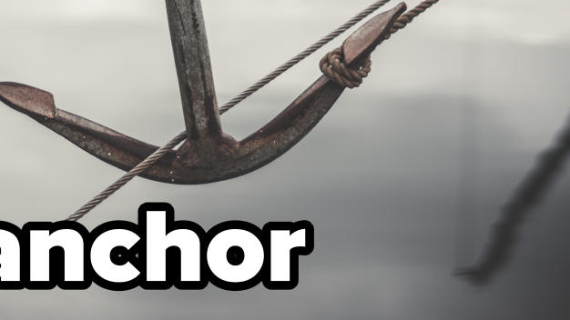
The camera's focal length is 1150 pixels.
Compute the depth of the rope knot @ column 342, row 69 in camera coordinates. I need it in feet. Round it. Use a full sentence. In camera coordinates, the rope knot @ column 342, row 69 has a depth of 5 feet.
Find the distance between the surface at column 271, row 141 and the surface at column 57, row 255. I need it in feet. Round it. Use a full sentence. distance from the surface at column 271, row 141 to the surface at column 57, row 255 is roughly 1 foot
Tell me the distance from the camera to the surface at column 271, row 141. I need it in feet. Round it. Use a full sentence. The surface at column 271, row 141 appears at a camera distance of 5 feet.
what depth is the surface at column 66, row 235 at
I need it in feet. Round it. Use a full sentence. The z-distance from the camera to the surface at column 66, row 235 is 5 feet.
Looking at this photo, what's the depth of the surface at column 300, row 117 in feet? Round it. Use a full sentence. Seen from the camera, the surface at column 300, row 117 lies at a depth of 5 feet.
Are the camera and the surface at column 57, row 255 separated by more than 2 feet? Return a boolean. true
